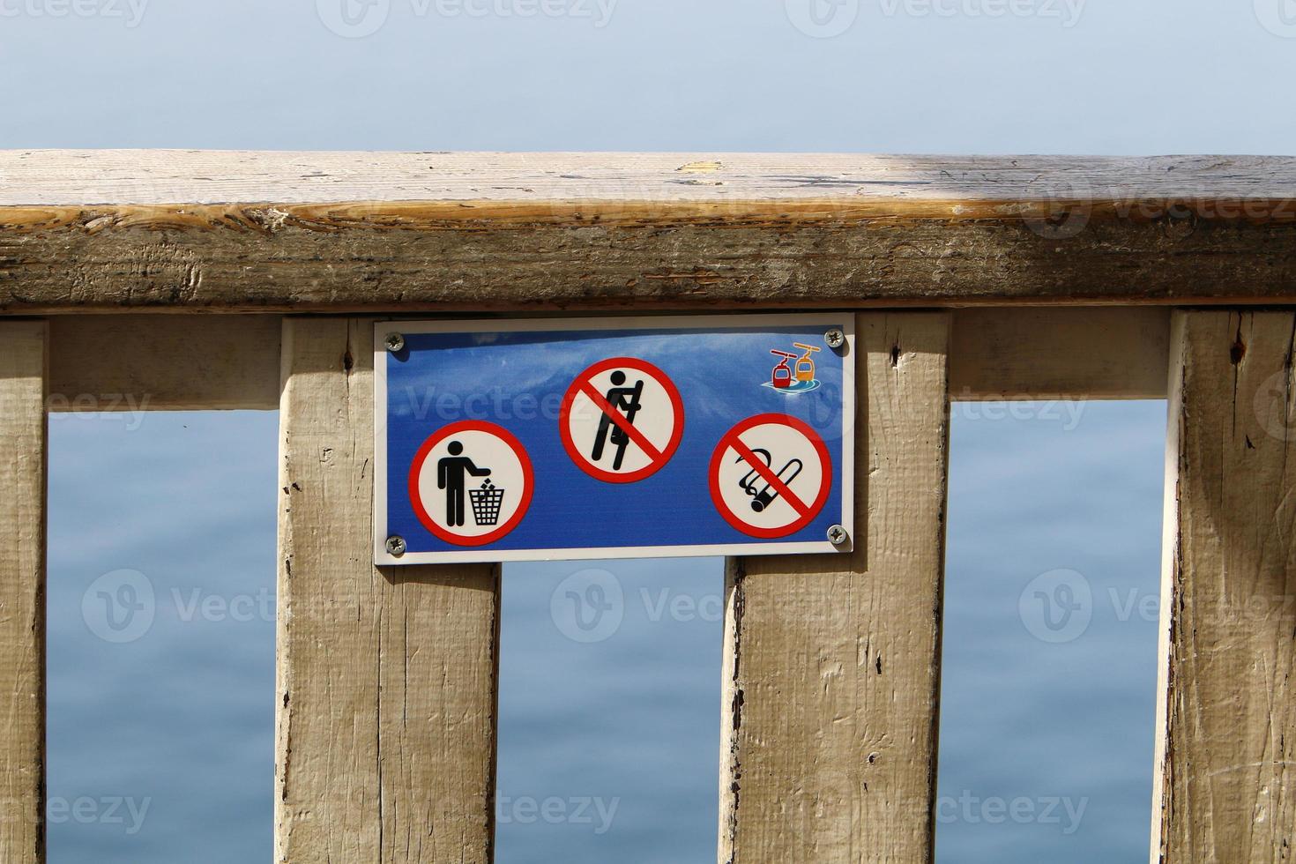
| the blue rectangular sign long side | 250 mm |
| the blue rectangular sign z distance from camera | 1149 mm |
